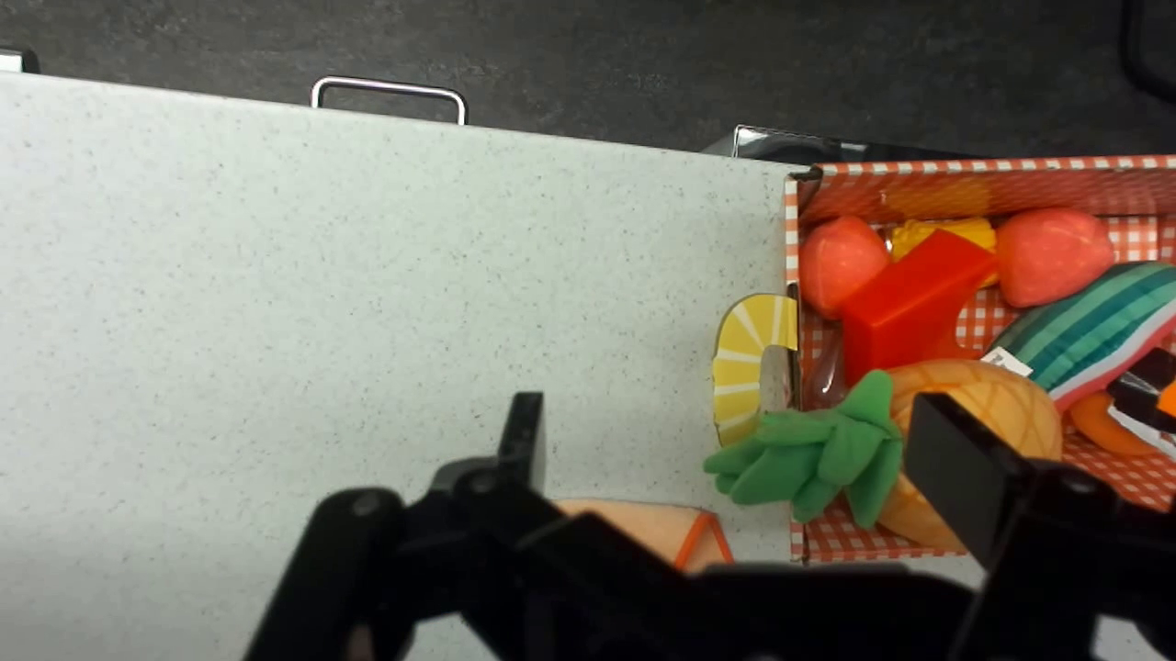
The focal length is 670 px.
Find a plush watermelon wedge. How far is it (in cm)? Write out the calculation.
Pixel: (1093, 322)
Edges: (1069, 297), (1115, 376)
Apparent size = sqrt((1115 - 1069)**2 + (376 - 297)**2) = 91 px
True size ~ 4.5 cm
Depth = focal length * true size / apparent size = 670 * 4.5 / 91 = 33.1 cm
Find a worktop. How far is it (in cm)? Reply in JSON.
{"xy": [367, 276], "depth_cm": 37.8}
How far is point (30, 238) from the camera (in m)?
0.37
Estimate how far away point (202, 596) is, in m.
0.41
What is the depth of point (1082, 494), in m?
0.11
